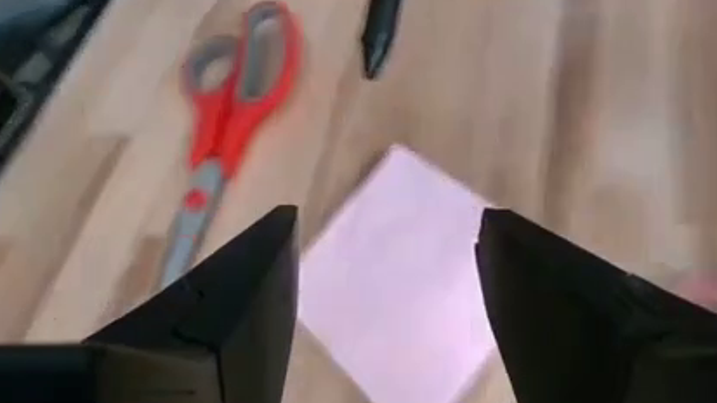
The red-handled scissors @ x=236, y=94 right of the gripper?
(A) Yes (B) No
(B)
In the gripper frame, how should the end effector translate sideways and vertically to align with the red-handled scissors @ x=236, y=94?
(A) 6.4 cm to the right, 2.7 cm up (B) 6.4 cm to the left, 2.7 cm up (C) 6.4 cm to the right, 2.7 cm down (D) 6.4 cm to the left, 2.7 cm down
(D)
